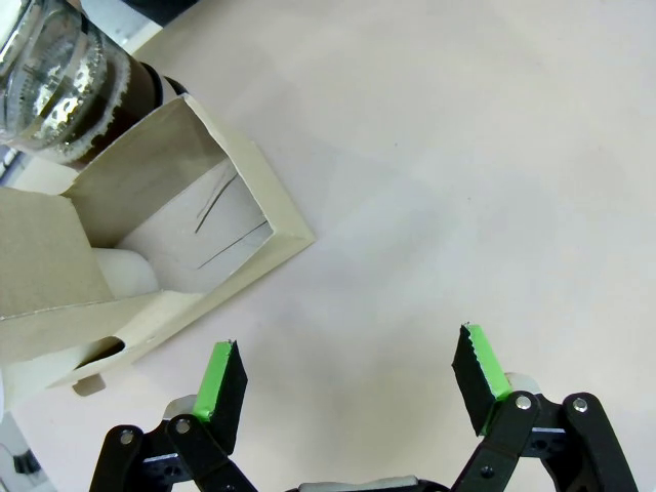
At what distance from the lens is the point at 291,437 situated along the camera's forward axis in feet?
0.77

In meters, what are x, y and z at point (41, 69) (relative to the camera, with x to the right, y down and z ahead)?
(-0.140, -0.089, 0.126)

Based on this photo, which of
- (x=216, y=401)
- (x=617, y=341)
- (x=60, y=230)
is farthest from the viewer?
(x=617, y=341)

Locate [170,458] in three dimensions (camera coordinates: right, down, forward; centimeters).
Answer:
(-4.2, 5.6, 8.3)

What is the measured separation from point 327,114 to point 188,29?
0.516ft

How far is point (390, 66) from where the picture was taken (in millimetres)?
240

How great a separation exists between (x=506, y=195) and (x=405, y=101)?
0.09m

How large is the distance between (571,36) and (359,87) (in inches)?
7.46

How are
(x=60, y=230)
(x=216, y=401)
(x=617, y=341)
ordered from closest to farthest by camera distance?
(x=216, y=401) → (x=60, y=230) → (x=617, y=341)

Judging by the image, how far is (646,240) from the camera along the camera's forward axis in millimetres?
206

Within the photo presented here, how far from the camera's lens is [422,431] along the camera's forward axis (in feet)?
0.73

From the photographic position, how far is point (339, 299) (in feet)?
0.78

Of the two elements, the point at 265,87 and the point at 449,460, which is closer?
the point at 449,460

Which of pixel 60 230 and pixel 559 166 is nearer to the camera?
pixel 60 230

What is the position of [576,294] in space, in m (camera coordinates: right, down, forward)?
(0.170, 0.030, 0.214)

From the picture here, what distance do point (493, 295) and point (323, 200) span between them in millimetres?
127

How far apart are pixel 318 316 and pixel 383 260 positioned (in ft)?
0.18

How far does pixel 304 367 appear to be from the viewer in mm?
237

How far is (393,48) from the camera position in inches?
9.48

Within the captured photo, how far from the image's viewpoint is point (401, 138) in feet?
0.78

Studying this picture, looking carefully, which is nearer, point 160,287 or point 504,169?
point 504,169

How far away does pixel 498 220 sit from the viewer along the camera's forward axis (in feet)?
0.74

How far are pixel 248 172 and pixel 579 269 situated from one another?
220 millimetres
